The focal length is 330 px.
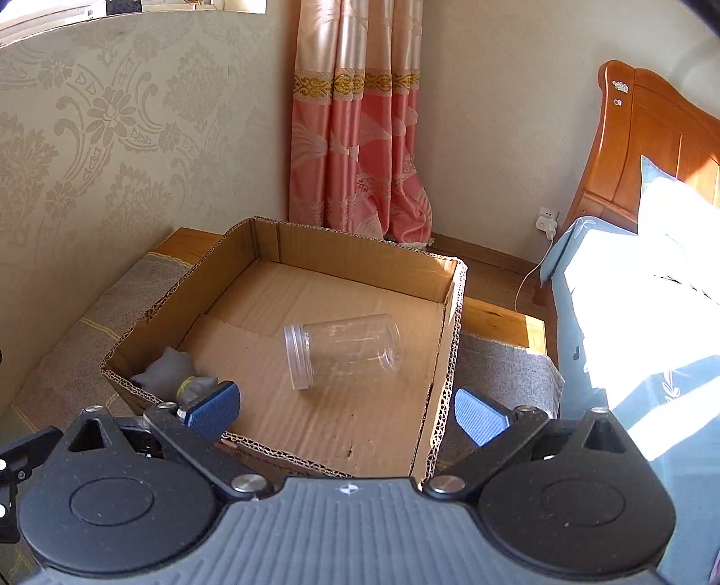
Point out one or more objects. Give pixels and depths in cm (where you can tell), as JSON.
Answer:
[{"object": "grey toy", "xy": [169, 376], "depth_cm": 24.2}, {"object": "box", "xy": [356, 257], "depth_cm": 37.5}, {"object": "jar", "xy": [344, 350]}]

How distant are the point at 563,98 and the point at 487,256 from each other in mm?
784

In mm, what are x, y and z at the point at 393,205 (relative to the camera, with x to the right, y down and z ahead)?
(153, -353, 1101)

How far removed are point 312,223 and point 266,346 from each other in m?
0.640

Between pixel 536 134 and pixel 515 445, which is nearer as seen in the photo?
pixel 515 445

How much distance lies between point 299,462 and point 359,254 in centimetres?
24.9

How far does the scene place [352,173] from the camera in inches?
32.46

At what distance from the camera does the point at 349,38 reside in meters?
0.554

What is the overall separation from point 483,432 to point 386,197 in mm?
1011

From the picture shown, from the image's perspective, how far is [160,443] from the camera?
0.074 metres

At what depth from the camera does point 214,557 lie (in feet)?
0.119

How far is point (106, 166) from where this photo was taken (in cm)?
32.2

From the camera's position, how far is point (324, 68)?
0.601 meters

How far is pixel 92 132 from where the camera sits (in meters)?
0.276

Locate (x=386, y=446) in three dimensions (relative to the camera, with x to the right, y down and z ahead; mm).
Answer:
(30, 111, 254)

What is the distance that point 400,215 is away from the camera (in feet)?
3.728

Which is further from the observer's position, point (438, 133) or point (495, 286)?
point (495, 286)
